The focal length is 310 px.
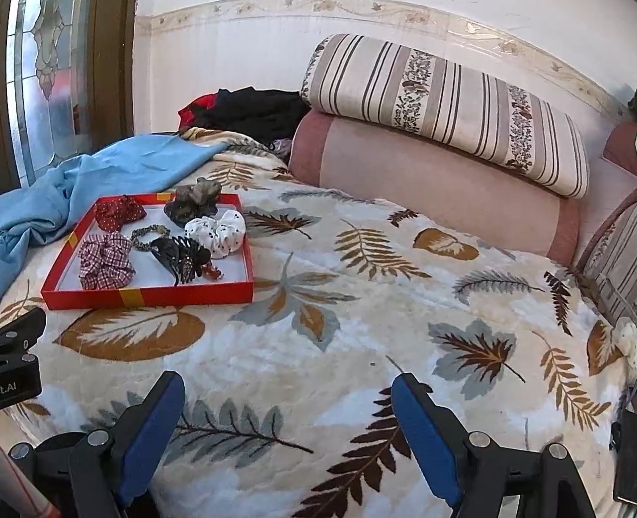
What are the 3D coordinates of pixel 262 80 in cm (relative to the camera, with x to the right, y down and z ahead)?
(-18.0, -64.0, 94.3)

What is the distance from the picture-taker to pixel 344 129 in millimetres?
704

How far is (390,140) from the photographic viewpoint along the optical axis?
0.675 metres

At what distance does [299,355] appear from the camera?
293 mm

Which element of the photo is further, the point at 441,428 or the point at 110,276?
the point at 110,276

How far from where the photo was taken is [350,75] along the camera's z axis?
2.080 ft

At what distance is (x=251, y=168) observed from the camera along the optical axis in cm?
71.7

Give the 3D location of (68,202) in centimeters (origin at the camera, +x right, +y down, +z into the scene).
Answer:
(-45.8, -12.2, 42.3)

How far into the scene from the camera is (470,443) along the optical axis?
0.068m

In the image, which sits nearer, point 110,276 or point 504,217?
point 110,276

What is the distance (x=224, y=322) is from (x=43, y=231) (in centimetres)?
36.7

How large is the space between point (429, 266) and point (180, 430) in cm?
42.4

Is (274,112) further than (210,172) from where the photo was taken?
Yes

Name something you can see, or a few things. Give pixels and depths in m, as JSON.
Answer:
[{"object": "tray", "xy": [149, 298], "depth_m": 0.293}, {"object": "striped pillow", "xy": [442, 109], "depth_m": 0.591}, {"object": "pink bolster", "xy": [433, 193], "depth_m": 0.676}]

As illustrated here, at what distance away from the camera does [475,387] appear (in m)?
0.289

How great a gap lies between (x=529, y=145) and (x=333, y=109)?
47.2 cm

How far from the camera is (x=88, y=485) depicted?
0.042 metres

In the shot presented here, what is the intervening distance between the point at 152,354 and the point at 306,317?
0.173m
